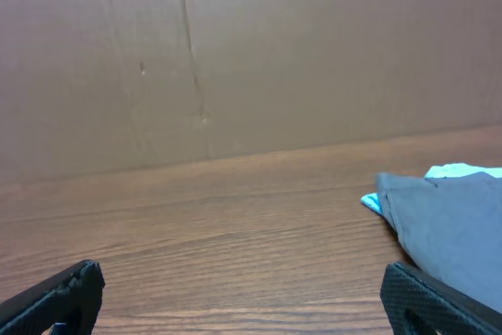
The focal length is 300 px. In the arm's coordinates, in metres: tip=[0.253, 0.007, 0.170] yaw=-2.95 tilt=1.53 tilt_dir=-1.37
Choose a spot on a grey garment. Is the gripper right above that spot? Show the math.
Grey garment: pixel (464, 220)
Where the gripper would land: below the picture
Gap right in the picture: about 0.209 m
Gap up in the picture: about 0.185 m
Picture right, in the arm's axes = (cos(yaw), sin(yaw)) = (cos(-2.95), sin(-2.95)) = (-0.982, -0.190)
Picture up, in the arm's axes = (-sin(yaw), cos(yaw)) = (0.190, -0.982)
Move = gap right * picture right + gap up * picture up = 0.209 * (-0.982, -0.190) + 0.185 * (0.190, -0.982) = (-0.170, -0.221) m
New position = tip + move = (0.253, 0.007) + (-0.170, -0.221) = (0.083, -0.214) m
Length of the move = sqrt((-0.170)^2 + (-0.221)^2) = 0.279 m
Lined up (within 0.02 m)? 0.279 >= 0.02, so no
